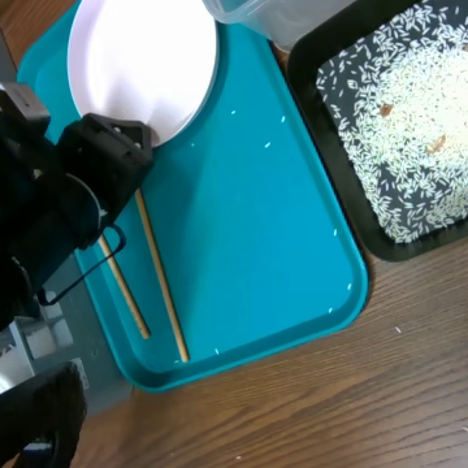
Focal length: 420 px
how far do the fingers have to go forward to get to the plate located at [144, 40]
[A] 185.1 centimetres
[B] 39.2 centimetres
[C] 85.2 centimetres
[B] 39.2 centimetres
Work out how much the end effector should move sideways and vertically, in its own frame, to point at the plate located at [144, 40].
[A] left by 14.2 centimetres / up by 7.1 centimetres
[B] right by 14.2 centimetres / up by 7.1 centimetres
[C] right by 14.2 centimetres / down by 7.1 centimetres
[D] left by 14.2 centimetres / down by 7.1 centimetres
[A] left by 14.2 centimetres / up by 7.1 centimetres
